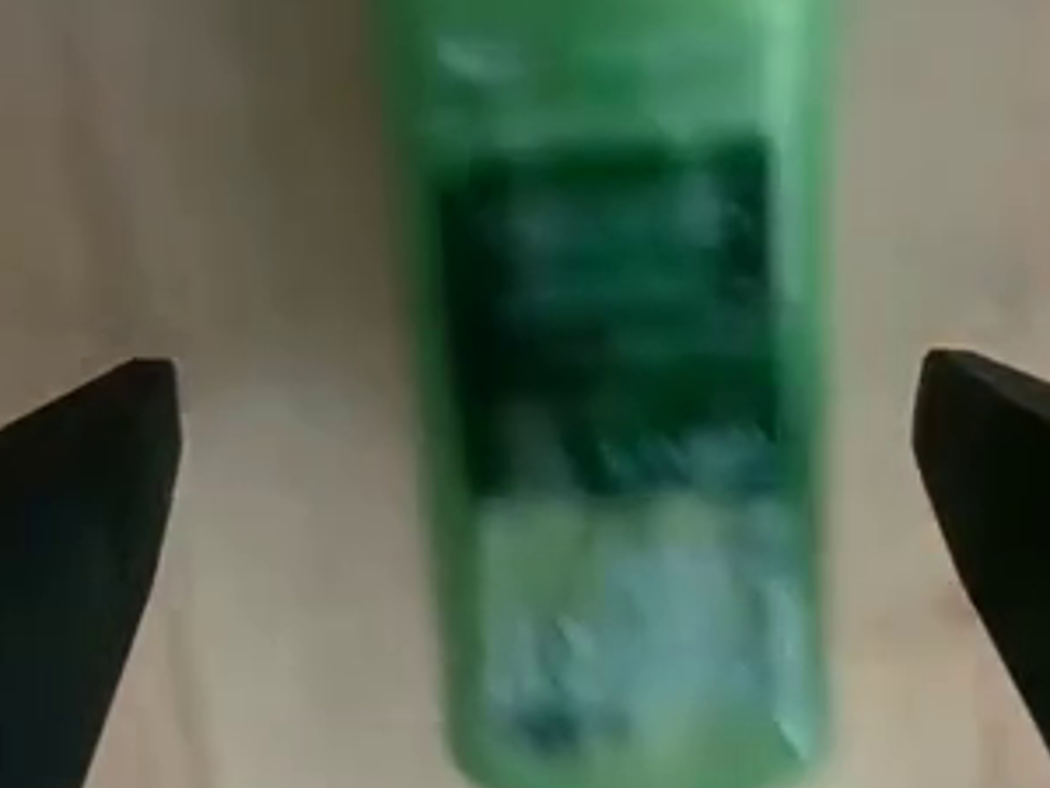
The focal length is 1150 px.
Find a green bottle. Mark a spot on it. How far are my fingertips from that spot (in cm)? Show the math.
Where the fingertips would meet: at (575, 422), depth ~ 10.9 cm
Green bottle: at (607, 75), depth ~ 8.4 cm
Forward = object depth - fingertip depth = 8.4 - 10.9 = -2.5 cm
Right of the fingertips ~ 0.0 cm
Down from the fingertips ~ -3.0 cm
Straight-line distance = sqrt(forward**2 + right**2 + down**2) = sqrt((-2.5)**2 + 0.0**2 + (-3.0)**2) = 3.9 cm
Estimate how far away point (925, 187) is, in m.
0.116
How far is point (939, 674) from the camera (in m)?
0.129
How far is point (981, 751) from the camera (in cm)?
13.2
